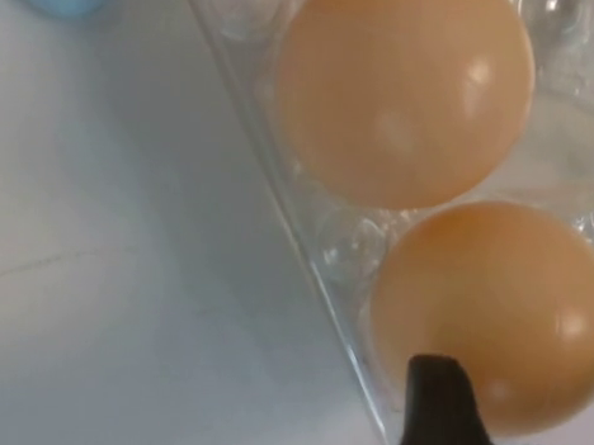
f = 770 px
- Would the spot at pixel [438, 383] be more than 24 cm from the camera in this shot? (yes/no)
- no
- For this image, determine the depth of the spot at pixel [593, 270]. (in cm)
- Roughly 11.7 cm from the viewpoint.
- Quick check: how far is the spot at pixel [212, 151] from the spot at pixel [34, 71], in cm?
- My estimate is 3.7 cm.
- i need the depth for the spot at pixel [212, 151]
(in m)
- Its depth is about 0.158 m.
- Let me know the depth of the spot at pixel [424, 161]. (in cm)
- Depth: 11.4 cm.
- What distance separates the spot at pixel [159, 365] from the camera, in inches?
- 6.3 in, roughly.
